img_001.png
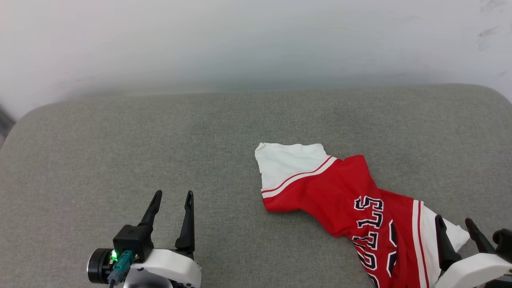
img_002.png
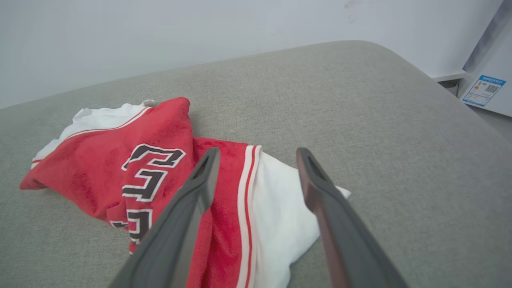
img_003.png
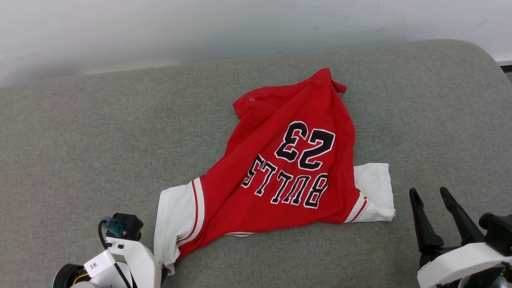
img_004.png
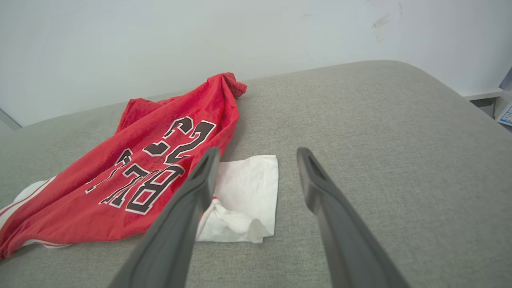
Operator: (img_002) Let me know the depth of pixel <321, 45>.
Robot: 16.4 inches
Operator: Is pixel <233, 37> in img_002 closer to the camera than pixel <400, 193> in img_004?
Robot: no
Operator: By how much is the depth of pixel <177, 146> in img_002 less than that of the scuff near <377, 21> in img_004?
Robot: 13.1 inches
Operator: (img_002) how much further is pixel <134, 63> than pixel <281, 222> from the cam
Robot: 16.6 inches
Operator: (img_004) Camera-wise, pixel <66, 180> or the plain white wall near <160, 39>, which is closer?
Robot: pixel <66, 180>
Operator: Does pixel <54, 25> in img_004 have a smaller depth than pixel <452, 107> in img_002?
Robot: no
